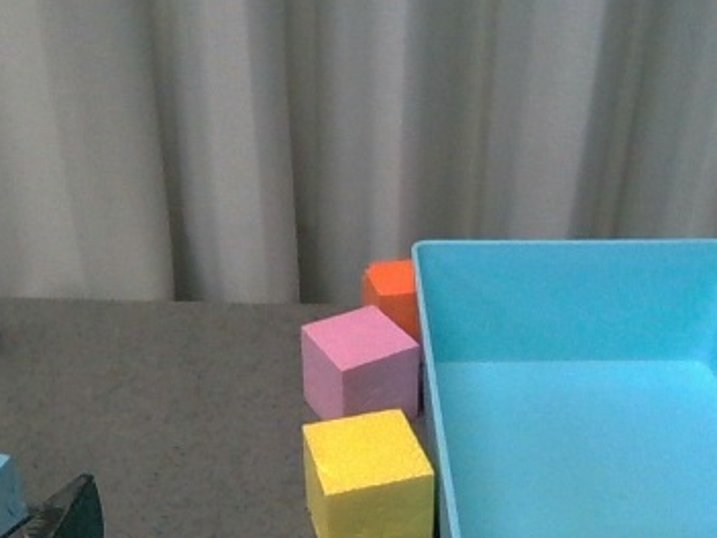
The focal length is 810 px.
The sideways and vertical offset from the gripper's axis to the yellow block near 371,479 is 0.002 m right and 0.216 m down.
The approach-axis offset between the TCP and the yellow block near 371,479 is 0.248 m.
